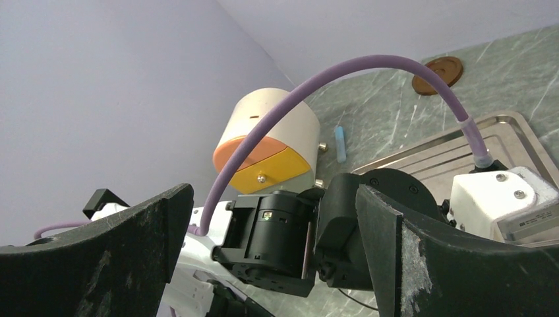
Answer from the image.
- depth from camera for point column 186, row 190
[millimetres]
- 142 mm
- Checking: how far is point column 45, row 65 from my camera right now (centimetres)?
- 65.5 cm
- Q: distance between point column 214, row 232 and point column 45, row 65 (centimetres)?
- 69.3 cm
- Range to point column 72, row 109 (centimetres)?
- 68.5 cm
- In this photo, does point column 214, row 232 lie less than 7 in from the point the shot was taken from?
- No
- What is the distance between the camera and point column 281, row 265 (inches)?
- 8.7 in
